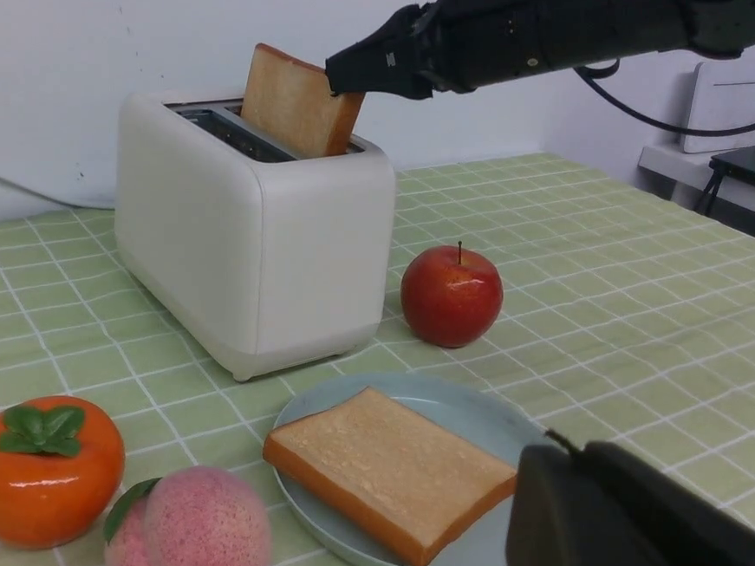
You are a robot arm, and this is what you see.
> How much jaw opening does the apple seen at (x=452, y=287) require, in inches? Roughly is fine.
3
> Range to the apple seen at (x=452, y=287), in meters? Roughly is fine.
0.60
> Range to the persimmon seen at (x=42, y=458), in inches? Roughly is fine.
16
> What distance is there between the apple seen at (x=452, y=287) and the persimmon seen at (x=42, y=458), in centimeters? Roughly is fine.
34
